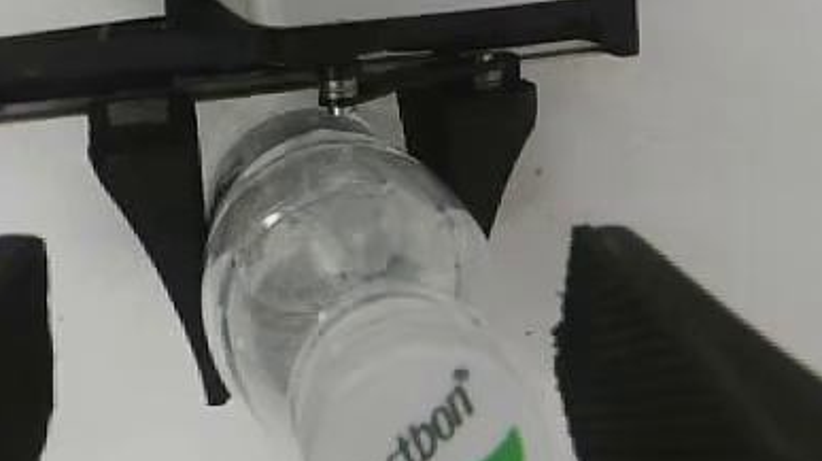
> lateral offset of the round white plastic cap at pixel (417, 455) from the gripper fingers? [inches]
0.5 in right
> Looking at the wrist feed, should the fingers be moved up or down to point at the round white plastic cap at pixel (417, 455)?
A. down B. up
A.
